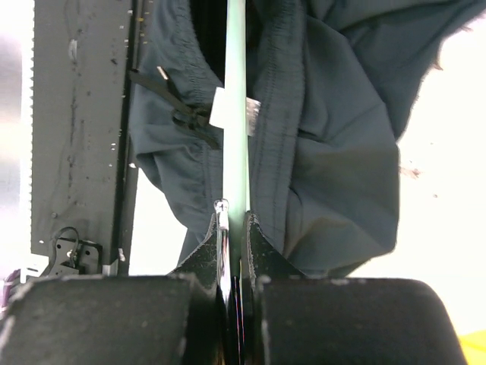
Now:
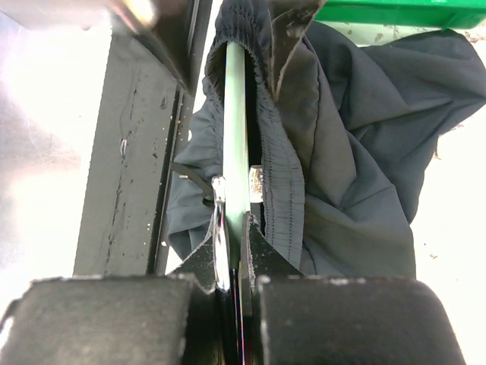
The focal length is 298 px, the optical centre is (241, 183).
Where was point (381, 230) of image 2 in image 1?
[371, 144]
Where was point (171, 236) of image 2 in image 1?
[140, 157]
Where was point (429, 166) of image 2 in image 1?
[428, 75]
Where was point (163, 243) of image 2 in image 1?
[132, 165]
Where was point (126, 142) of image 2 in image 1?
[76, 44]
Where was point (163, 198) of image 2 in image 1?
[128, 114]
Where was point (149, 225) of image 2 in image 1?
[113, 145]
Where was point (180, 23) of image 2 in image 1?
out of view
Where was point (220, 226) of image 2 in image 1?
moved
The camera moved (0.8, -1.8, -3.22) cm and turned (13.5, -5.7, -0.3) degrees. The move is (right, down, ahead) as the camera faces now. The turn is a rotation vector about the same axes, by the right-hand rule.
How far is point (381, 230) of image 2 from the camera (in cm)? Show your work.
Match in image 1: (371, 144)
Lens distortion: small
With the camera's turn undone = (371, 144) rotated by (-13.5, 5.7, 0.3) degrees = (408, 215)
Disparity in x = 408 - 381 = 27 px
Pixels from centre = 408 - 241 = 167 px
Depth = (focal length * move right - pixels from centre * move ahead) / disparity = (298 * 0.8 - 167 * (-3.22)) / 27 = (238.4 - (-537.74)) / 27 = 776.14 / 27 = 28.7 cm
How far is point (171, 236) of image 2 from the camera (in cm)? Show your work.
Match in image 1: (140, 157)
Lens distortion: small
With the camera's turn undone = (140, 157) rotated by (-13.5, 5.7, 0.3) degrees = (172, 227)
Disparity in y = 227 - 236 = -9 px, too small to triangulate
Estimated depth: about 34.8 cm
